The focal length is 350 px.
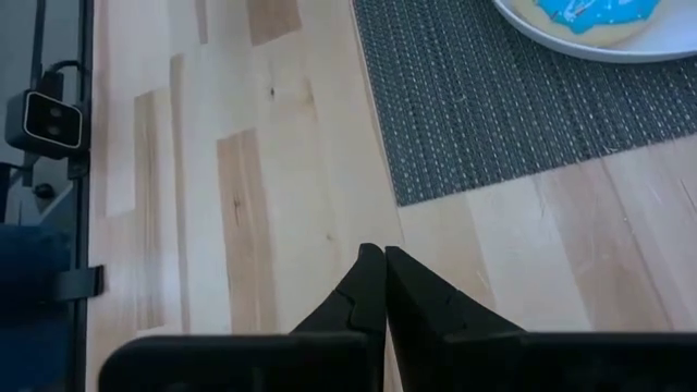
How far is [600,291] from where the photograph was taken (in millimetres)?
188

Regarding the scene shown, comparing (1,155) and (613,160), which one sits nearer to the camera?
(613,160)

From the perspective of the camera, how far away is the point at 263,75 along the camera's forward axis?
290 mm

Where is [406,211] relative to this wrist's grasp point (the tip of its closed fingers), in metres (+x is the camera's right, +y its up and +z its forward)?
(0.027, 0.010, 0.120)

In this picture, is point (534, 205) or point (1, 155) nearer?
point (534, 205)

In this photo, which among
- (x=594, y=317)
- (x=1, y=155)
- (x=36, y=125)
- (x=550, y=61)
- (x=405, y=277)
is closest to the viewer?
(x=405, y=277)

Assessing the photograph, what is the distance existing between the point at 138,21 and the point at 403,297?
1.343 feet

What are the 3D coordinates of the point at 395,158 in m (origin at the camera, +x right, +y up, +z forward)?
(0.032, 0.027, 0.239)

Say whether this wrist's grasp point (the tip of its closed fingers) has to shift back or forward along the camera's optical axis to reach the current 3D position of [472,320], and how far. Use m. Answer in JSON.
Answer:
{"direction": "back", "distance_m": 0.048}

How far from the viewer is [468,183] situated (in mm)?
221

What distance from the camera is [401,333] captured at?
0.083 metres

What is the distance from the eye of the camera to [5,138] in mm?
290

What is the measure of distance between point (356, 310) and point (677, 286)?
202 millimetres

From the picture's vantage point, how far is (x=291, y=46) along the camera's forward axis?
287 millimetres

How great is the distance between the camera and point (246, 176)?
0.898 feet

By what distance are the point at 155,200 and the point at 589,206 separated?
0.317 metres

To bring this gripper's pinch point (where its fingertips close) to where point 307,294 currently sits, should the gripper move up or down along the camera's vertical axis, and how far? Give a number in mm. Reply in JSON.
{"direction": "down", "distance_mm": 46}

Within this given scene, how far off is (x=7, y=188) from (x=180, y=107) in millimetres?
218

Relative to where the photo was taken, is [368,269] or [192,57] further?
[192,57]

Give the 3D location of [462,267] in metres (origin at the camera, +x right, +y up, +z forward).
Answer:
(0.068, -0.041, 0.212)

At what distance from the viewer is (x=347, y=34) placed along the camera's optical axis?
0.273m

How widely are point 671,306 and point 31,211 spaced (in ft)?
1.650

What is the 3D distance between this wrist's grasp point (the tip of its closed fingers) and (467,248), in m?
0.121

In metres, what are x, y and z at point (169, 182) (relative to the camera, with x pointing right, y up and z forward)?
(-0.153, 0.014, 0.298)

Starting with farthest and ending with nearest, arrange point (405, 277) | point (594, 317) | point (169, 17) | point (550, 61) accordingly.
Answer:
point (169, 17)
point (550, 61)
point (594, 317)
point (405, 277)

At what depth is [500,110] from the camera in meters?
0.224

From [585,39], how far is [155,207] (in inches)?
12.88
